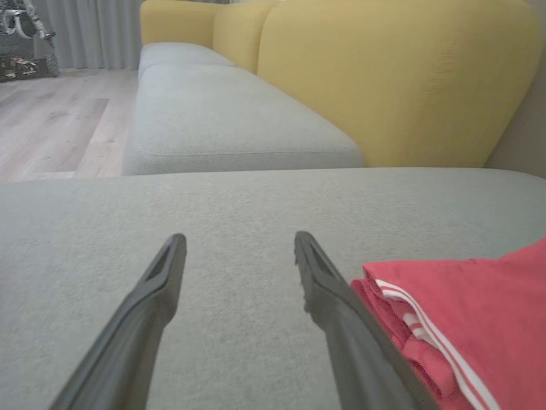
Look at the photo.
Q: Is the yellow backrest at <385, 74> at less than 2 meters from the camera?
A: Yes
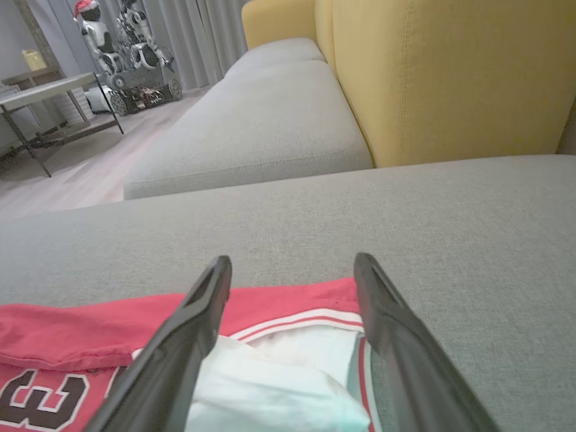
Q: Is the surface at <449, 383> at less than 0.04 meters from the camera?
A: No
